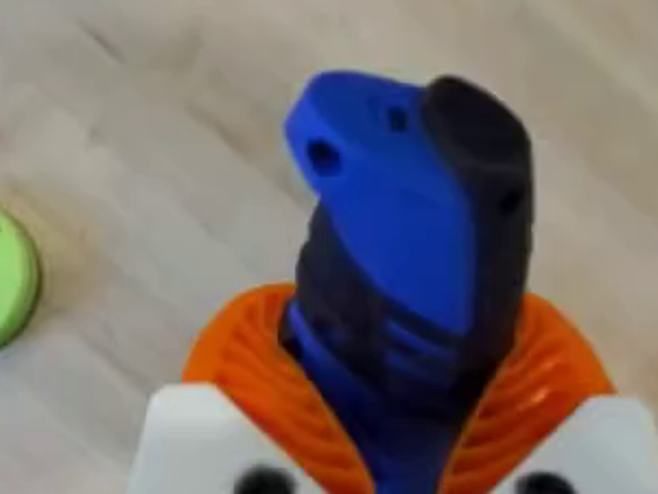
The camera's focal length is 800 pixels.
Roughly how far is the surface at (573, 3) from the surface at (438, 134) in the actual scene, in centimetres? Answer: about 38.0 centimetres
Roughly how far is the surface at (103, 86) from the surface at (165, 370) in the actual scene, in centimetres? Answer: about 16.9 centimetres
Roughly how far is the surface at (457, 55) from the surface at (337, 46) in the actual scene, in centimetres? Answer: about 7.3 centimetres
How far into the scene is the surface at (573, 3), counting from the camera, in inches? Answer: about 19.6 inches
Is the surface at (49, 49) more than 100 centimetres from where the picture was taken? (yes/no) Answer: no
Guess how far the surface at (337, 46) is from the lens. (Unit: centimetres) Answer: about 48.9 centimetres
